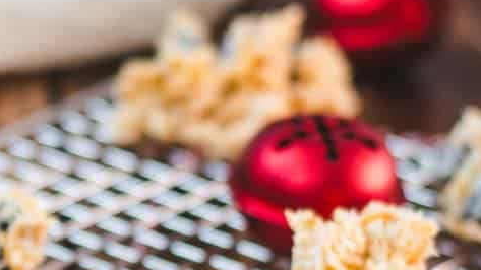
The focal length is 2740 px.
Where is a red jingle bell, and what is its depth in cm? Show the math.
Location: (310, 172)
Endpoints: (232, 192), (388, 152)
Size in pixels = √((388 - 232)² + (192 - 152)²) = 161 px
Real size ≈ 3.8 cm
Distance from the camera = focal length × real size / size in pixels = 2740 × 3.8 / 161 = 64.7 cm
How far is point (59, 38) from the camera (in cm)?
78.6
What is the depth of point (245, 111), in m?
0.73
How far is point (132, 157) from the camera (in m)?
0.72
